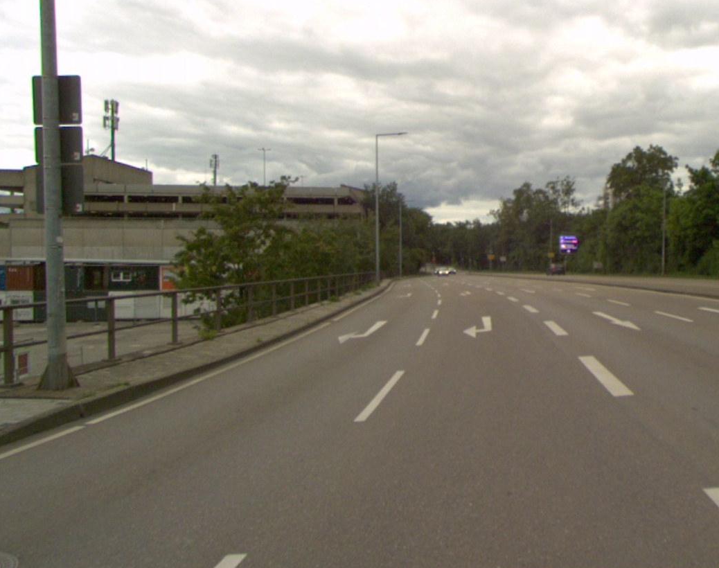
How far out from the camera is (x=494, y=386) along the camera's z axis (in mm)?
9251

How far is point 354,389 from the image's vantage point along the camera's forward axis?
30.4 feet

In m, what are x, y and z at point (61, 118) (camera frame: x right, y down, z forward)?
(-3.41, -2.01, 8.63)

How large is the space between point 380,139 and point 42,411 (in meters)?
40.3

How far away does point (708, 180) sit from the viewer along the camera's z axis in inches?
1663

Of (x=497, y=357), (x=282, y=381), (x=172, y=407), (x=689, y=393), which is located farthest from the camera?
(x=497, y=357)

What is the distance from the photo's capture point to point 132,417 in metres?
8.72

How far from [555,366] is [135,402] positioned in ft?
20.3

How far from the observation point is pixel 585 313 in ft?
64.5

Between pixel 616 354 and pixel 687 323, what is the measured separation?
5.62 metres

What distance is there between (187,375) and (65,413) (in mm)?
2794

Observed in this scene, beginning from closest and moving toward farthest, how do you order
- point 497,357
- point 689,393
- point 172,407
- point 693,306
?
point 689,393 → point 172,407 → point 497,357 → point 693,306

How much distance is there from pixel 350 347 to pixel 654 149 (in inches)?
2196

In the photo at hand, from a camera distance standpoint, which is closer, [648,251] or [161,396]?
[161,396]

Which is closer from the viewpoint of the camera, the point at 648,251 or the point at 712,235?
the point at 712,235

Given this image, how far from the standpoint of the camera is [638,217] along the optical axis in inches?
1961

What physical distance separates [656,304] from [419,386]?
16084mm

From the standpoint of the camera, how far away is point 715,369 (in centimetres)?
891

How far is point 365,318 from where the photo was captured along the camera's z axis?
824 inches

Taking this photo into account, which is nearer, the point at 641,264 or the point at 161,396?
the point at 161,396

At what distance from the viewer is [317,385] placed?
9.88 metres

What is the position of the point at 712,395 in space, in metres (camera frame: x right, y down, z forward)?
(4.54, 1.46, 7.36)

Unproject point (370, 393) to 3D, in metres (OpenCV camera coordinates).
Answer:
(0.26, 1.49, 8.91)
